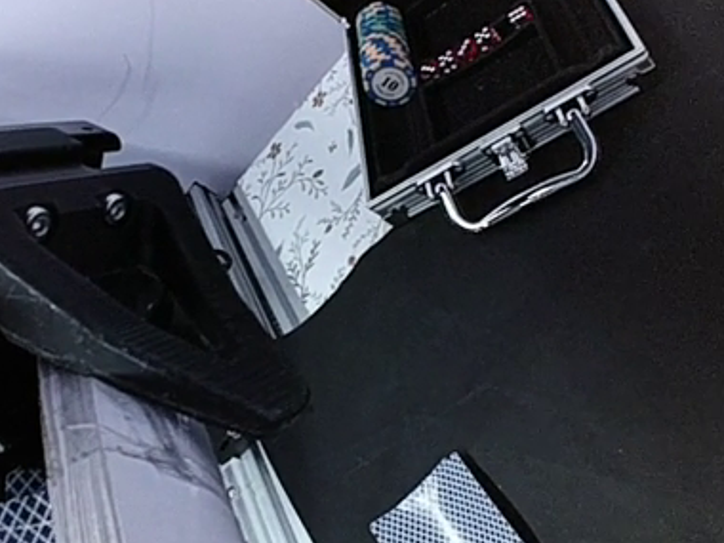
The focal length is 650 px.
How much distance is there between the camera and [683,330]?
289mm

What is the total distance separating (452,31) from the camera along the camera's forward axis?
0.479 meters

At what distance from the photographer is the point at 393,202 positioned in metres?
0.423

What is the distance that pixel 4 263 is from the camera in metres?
0.103

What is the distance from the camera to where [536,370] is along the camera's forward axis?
1.101 ft

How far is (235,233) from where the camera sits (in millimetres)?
580

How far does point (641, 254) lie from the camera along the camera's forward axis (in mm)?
319

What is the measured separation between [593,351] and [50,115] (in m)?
0.519

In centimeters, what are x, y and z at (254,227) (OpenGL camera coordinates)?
(-9.4, 3.9, -56.3)

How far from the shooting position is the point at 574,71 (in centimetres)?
34.6

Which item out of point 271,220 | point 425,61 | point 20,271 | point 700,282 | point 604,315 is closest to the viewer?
point 20,271

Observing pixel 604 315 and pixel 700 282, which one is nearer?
pixel 700 282

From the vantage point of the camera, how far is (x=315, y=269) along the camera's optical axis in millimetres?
488

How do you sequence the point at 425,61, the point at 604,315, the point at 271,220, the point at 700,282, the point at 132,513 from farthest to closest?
the point at 271,220, the point at 425,61, the point at 604,315, the point at 700,282, the point at 132,513

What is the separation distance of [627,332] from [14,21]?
539 mm

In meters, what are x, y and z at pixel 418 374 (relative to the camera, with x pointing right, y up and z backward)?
(0.034, -0.061, -0.385)

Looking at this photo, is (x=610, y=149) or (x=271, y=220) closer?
(x=610, y=149)

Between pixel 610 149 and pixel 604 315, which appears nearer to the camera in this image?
pixel 604 315

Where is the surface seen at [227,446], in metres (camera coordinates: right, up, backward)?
(-0.100, -0.132, -0.468)

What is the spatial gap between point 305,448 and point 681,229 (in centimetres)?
26.9

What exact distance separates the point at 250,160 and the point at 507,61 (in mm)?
335

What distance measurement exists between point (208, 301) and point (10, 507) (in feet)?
0.215

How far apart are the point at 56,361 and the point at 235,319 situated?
0.037 m
